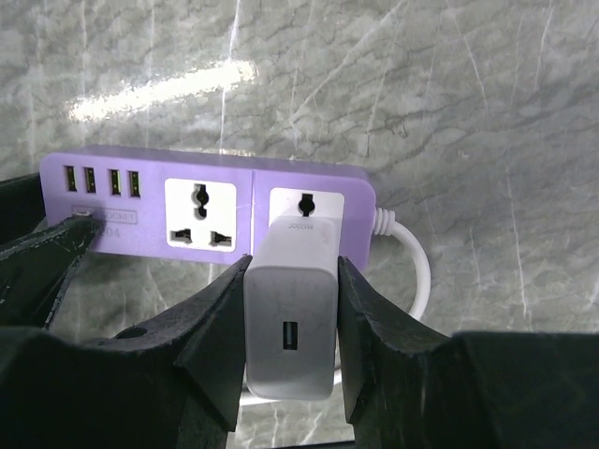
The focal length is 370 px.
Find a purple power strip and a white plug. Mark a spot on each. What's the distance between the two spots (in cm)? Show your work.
Purple power strip: at (134, 214), depth ~ 17.5 cm
White plug: at (290, 280), depth ~ 11.7 cm
Difference in the image plane ~ 8.0 cm
Depth difference = 17.5 - 11.7 = 5.8 cm
Straight-line distance = sqrt(difference in the image plane**2 + depth difference**2) = sqrt(8.0**2 + 5.8**2) = 9.9 cm
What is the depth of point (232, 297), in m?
0.106
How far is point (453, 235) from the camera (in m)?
0.199
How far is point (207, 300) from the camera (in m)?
0.099
